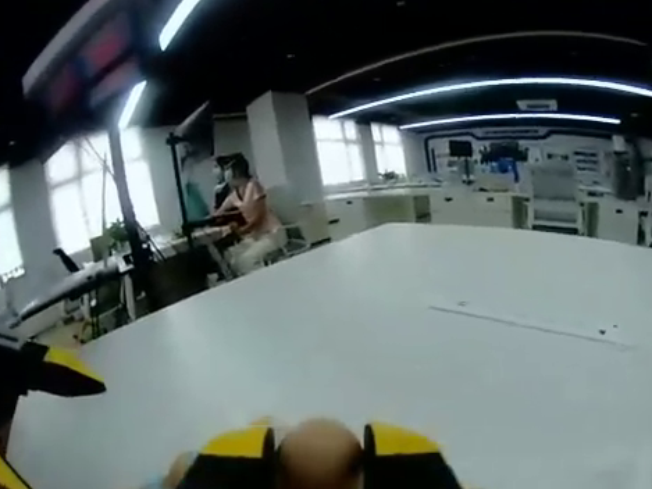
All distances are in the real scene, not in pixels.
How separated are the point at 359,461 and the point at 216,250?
2.114m

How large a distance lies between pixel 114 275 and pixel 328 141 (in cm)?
541.7

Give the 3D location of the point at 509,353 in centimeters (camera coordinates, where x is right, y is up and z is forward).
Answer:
(18.7, -10.2, 23.6)

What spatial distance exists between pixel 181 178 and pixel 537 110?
630.3 cm

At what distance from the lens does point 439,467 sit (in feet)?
0.192

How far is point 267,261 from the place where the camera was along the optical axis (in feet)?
6.863

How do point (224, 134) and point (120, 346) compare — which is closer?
point (120, 346)

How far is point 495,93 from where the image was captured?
446.6 cm

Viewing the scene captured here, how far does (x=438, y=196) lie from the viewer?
248.4 centimetres

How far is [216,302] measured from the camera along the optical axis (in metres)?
0.523

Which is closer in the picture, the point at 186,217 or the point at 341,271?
the point at 341,271

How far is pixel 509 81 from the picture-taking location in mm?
3336

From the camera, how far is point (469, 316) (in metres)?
0.329

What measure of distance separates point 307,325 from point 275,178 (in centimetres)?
403.4

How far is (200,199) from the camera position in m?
1.650

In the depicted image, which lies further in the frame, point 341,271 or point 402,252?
point 402,252

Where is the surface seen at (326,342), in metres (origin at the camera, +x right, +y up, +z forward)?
(0.000, -0.113, 0.324)
